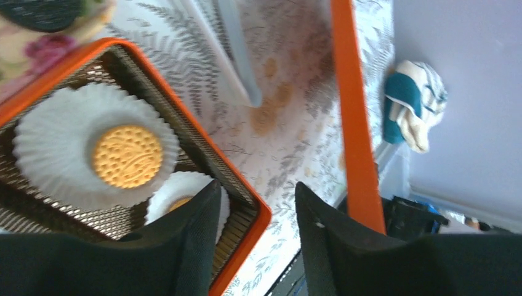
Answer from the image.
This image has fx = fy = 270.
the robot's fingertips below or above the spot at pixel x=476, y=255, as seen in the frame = above
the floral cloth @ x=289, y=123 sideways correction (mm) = 37 right
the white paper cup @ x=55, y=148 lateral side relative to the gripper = left
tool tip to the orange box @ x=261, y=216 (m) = 0.121
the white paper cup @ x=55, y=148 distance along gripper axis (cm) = 2.9
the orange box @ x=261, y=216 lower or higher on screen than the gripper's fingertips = lower
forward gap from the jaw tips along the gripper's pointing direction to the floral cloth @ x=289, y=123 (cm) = 16.7
